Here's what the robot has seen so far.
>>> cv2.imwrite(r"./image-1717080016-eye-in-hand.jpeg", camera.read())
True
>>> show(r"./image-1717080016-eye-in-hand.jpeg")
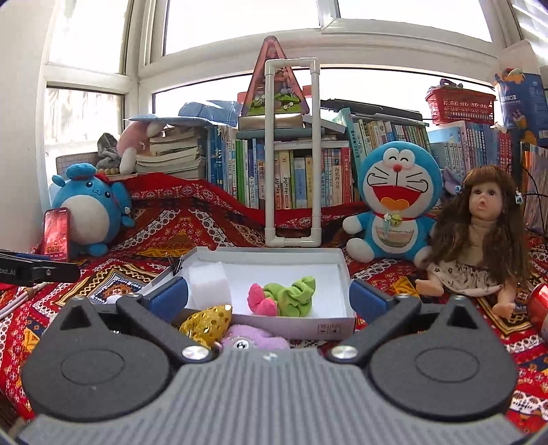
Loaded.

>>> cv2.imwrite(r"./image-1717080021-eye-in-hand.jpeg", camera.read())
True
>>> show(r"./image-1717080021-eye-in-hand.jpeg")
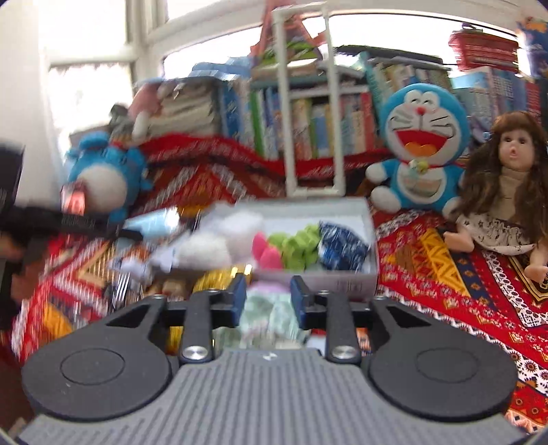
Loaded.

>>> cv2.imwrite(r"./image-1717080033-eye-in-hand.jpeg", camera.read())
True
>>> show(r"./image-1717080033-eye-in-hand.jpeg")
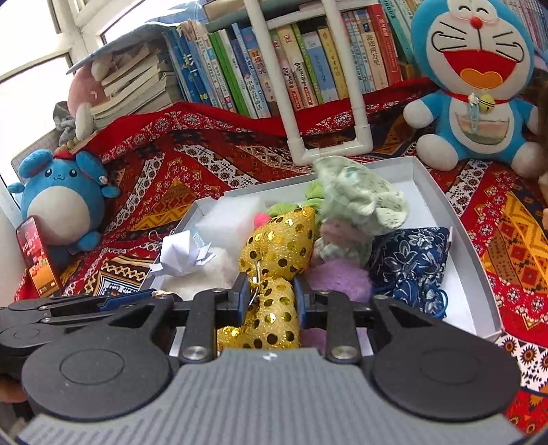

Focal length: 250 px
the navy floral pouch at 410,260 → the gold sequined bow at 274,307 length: 4 inches
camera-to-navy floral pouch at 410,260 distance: 6 inches
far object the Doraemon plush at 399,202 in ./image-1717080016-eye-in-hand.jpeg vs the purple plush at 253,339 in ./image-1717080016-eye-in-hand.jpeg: the Doraemon plush
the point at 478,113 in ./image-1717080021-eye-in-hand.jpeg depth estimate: 15 inches
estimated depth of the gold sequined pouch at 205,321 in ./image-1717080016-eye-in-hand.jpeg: 10 inches
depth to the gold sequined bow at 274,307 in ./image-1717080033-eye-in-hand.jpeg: 5 inches
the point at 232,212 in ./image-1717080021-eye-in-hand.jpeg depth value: 20 inches
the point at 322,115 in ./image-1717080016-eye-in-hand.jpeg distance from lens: 24 inches
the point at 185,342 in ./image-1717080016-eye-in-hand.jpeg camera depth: 2 inches
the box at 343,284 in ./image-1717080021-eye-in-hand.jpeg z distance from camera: 10 inches
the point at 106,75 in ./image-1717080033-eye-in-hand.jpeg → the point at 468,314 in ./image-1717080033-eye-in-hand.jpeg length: 26 inches
